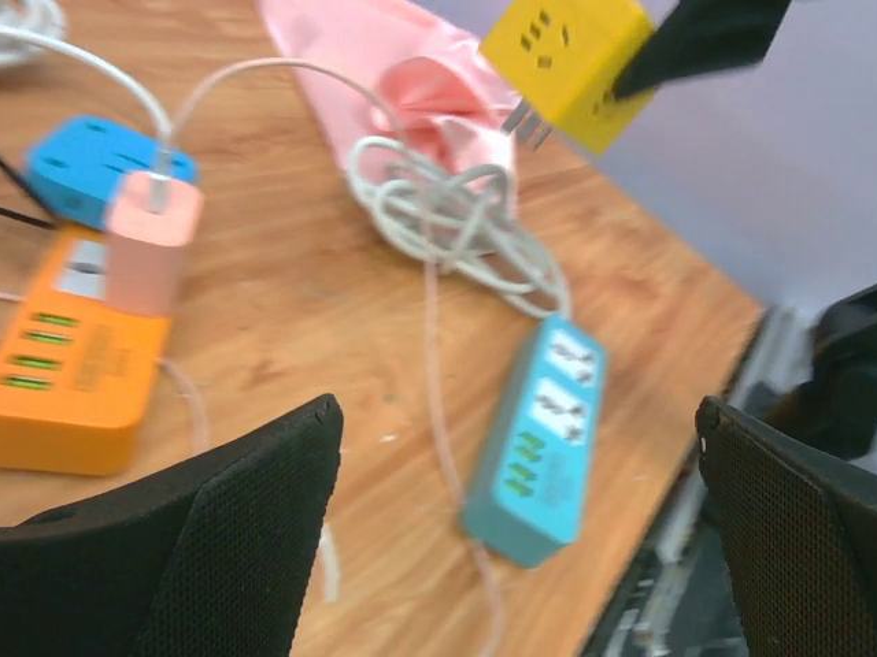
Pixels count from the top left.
What lateral offset separates the pink plug from the gripper's fingertips in centimeters?

Just about 14.0 cm to the left.

Is the orange power strip less than 30 cm from the gripper's fingertips? (Y/N)

Y.

